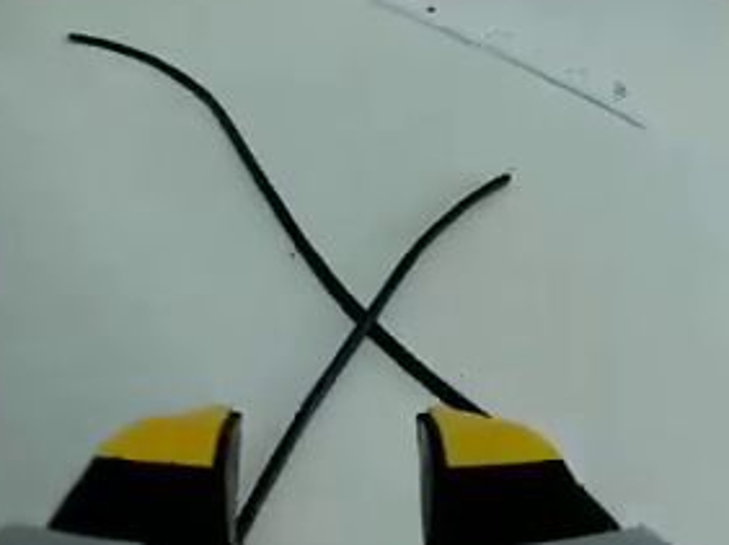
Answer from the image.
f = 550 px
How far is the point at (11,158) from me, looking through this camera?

~31.8cm

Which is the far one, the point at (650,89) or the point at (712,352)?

the point at (650,89)

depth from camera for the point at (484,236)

~32.1cm

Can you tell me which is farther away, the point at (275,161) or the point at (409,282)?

the point at (275,161)

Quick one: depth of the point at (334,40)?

~43.5cm

